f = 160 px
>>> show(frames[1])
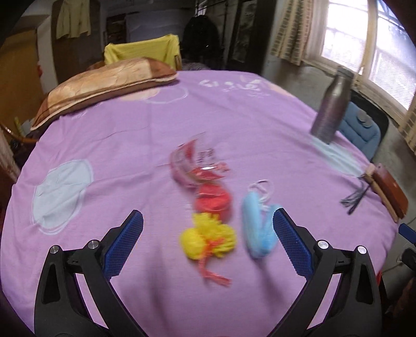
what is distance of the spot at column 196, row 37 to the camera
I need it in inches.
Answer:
70.8
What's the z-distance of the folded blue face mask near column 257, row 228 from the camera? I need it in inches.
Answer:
5.9
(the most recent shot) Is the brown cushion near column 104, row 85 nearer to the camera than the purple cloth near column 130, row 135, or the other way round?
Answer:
purple cloth
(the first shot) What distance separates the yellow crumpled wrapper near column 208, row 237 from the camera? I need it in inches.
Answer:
5.6
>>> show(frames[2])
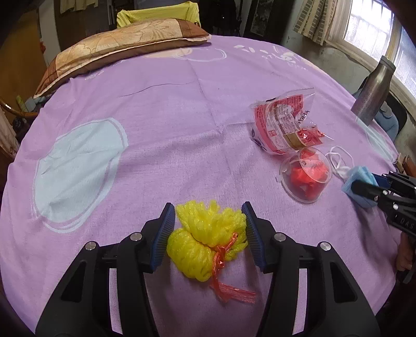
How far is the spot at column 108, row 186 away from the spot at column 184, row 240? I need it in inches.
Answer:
3.8
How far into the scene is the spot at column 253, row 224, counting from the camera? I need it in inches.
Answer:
3.4
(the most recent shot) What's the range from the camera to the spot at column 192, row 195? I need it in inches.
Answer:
5.3
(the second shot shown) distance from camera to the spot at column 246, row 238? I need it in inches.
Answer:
3.7
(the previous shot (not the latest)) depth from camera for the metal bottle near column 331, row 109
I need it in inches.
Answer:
11.3
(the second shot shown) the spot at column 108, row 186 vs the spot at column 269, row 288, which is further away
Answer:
spot at column 108, row 186
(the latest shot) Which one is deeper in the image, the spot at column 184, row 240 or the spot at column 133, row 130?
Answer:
spot at column 133, row 130
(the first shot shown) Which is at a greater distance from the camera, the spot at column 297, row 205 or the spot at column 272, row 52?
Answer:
spot at column 272, row 52
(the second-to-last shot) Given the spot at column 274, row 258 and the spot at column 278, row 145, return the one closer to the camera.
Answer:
spot at column 274, row 258
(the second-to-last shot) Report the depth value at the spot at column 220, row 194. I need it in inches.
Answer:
7.3
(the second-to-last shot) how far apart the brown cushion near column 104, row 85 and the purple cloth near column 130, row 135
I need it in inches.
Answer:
12.0
